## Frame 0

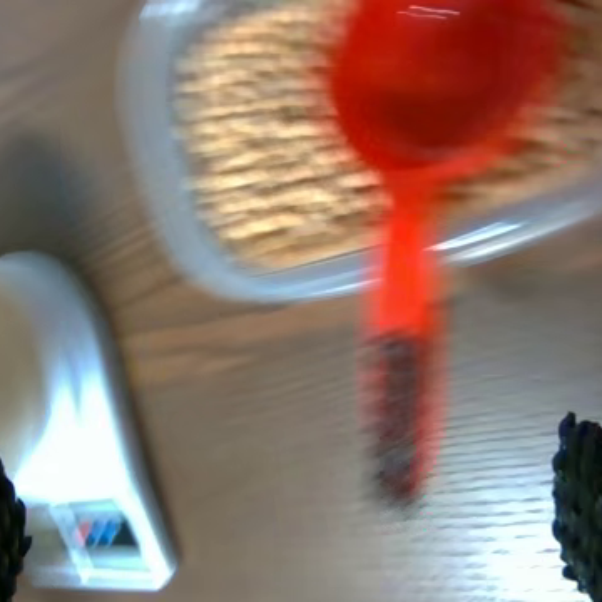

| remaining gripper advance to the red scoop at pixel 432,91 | 9.7 centimetres. |
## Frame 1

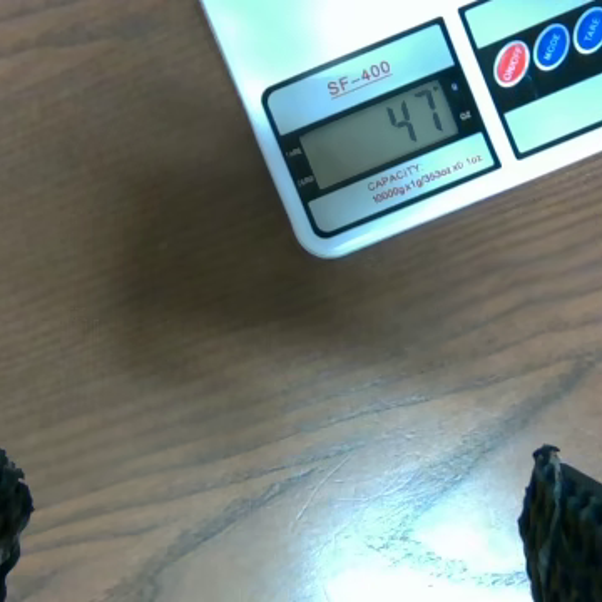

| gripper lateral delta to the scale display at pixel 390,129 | Right: 4.0 centimetres. |
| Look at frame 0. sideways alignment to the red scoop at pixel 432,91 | Right: 4.8 centimetres. |
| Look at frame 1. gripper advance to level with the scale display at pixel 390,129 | 12.1 centimetres. |
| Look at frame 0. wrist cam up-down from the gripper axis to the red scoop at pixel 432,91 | Up: 6.1 centimetres. |
